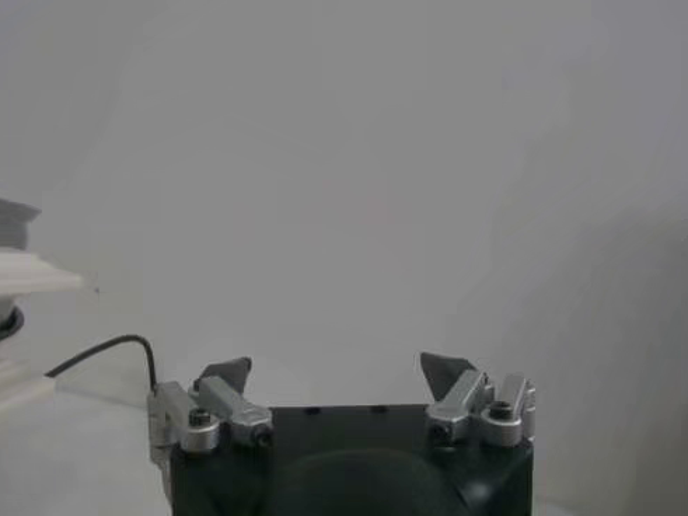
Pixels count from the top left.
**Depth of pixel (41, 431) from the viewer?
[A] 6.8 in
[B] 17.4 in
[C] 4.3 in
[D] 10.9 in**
[B] 17.4 in

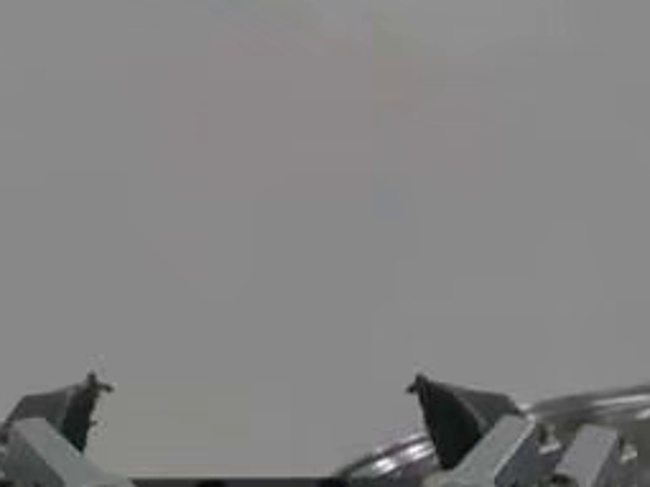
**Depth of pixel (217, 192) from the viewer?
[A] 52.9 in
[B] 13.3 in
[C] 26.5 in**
[C] 26.5 in

